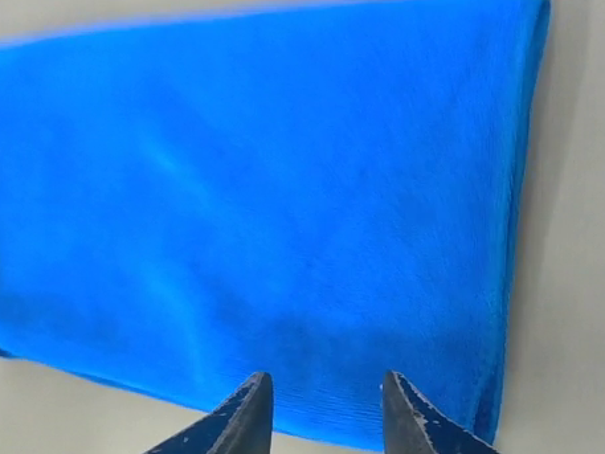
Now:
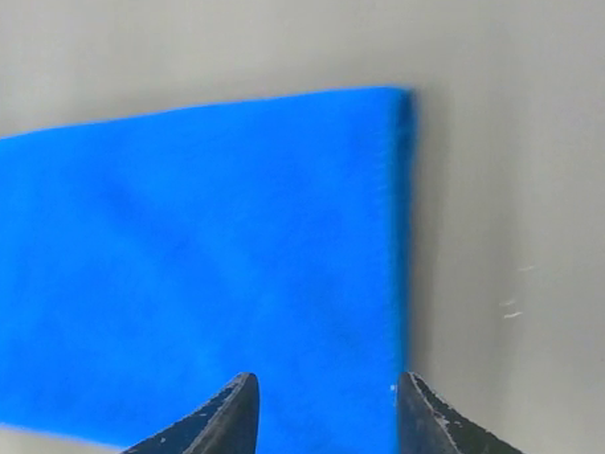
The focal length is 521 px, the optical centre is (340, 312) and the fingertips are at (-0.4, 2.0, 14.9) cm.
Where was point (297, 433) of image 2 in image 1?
[358, 387]
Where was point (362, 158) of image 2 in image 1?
[479, 74]
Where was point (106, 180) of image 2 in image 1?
[154, 90]
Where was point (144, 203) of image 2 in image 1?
[197, 119]
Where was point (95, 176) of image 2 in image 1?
[142, 85]
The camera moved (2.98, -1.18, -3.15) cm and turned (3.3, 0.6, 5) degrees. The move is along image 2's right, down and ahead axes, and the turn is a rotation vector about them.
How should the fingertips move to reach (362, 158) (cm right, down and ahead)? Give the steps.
In image 1: (479, 74)
Lens distortion: small
Without the rotation = (479, 74) rotated by (-3.3, -0.6, -5) degrees = (450, 99)
Shift in x = 450 - 362 = 88 px
Pixels from centre = 450 - 340 = 110 px
Depth = (focal length × move right - pixels from centre × move ahead) / shift = (521 × 2.98 - 110 × (-3.15)) / 88 = (1552.58 - (-346.5)) / 88 = 1899.08 / 88 = 21.6 cm
Right of the camera = (x - centre x) × depth / focal length = (362 - 340) × 21.6 / 521 = 0.9 cm
Down from the camera = (y - centre y) × depth / focal length = (158 - 312) × 21.6 / 521 = -6.4 cm
Offset = (right, down, depth) - fingertips = (0.9, -6.4, 21.6) - (-0.4, 2.0, 14.9) = (1.3, -8.4, 6.7) cm
Is that point where the fingertips would close? no
